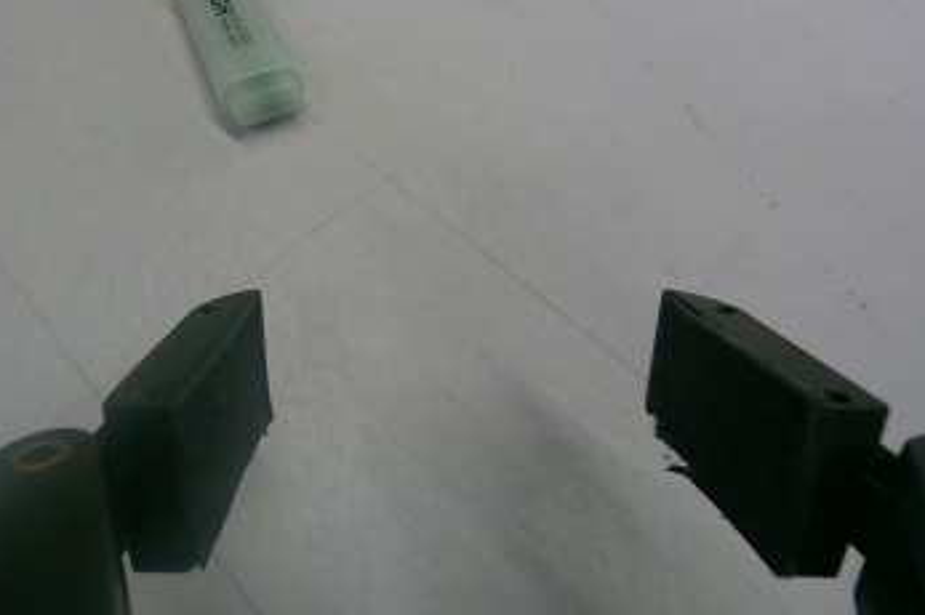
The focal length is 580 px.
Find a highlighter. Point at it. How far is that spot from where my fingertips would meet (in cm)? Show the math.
Where the fingertips would meet: pixel (452, 328), depth: about 11.2 cm
Highlighter: pixel (243, 49), depth: about 17.2 cm
Forward = object depth - fingertip depth = 17.2 - 11.2 = 6.0 cm
Right of the fingertips: about -5.7 cm
Down from the fingertips: about -8.0 cm
Straight-line distance = sqrt(forward^2 + right^2 + down^2) = sqrt(6.0^2 + (-5.7)^2 + (-8.0)^2) = 11.5 cm
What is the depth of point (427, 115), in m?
0.180
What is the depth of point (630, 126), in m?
0.180
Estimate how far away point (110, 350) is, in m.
0.140
